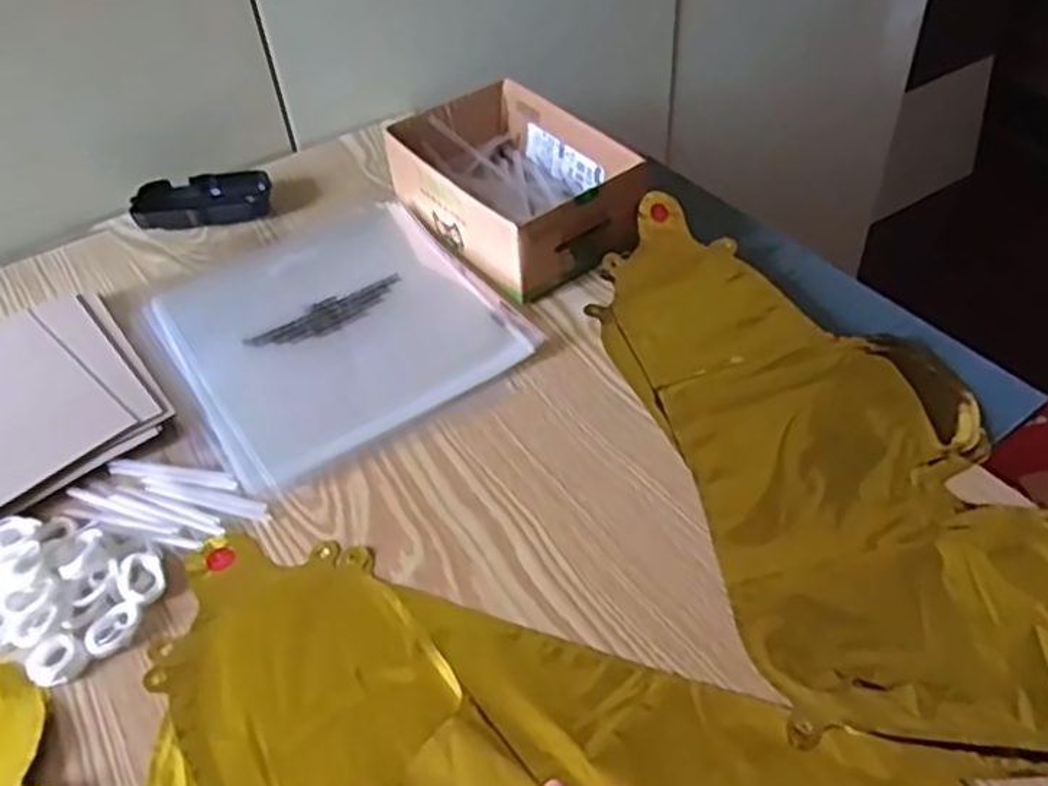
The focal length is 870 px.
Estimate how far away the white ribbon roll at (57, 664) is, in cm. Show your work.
Endpoints: (28, 676), (84, 644)
Actual size: about 3.2 cm
Size in the image = sqrt((84 - 28)^2 + (676 - 644)^2) = 64 px
Depth = focal length * actual size / size in the image = 870 * 3.2 / 64 = 43.5 cm
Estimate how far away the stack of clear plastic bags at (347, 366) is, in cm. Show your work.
Endpoints: (214, 436), (496, 295)
Actual size: about 22.4 cm
Size in the image = sqrt((496 - 214)^2 + (436 - 295)^2) = 315 px
Depth = focal length * actual size / size in the image = 870 * 22.4 / 315 = 61.9 cm
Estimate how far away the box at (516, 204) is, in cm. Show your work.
Endpoints: (410, 116), (597, 265)
Actual size: about 18.5 cm
Size in the image = sqrt((597 - 410)^2 + (265 - 116)^2) = 239 px
Depth = focal length * actual size / size in the image = 870 * 18.5 / 239 = 67.3 cm
